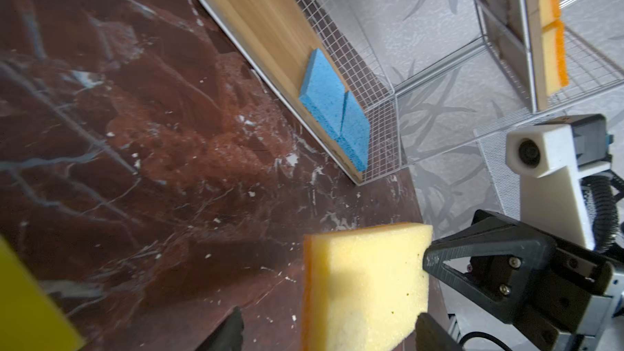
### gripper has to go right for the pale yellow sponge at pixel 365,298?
Yes.

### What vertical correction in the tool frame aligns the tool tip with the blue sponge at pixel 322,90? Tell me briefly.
Target offset 6.3 cm up.

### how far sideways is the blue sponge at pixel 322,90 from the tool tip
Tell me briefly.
It's 0.5 cm left.

